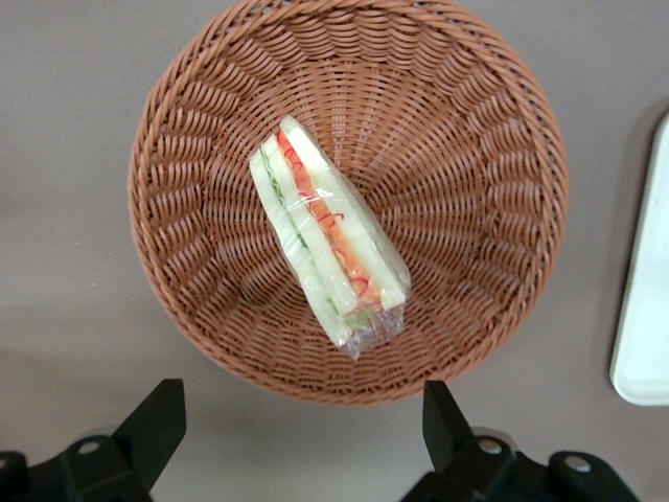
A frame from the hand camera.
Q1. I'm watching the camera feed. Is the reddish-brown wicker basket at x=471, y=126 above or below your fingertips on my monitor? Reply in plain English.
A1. The reddish-brown wicker basket at x=471, y=126 appears above the fingertips in the image.

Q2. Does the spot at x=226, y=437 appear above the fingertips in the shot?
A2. No.

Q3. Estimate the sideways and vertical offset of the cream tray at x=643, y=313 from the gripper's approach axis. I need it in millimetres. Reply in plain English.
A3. To line the gripper up with the cream tray at x=643, y=313 in its own frame, it should move 276 millimetres right and 26 millimetres down.

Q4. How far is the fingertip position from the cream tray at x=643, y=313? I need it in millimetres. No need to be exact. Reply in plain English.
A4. Distance from the claw tips to the cream tray is estimated at 329 millimetres.

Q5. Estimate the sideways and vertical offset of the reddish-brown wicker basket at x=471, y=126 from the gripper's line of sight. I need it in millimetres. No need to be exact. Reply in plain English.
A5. The horizontal and vertical correction to target the reddish-brown wicker basket is 108 millimetres right and 122 millimetres up.

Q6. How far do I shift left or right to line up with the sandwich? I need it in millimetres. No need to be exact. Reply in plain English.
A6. The lateral shift required before the jaws line up with the sandwich is 7 millimetres right.

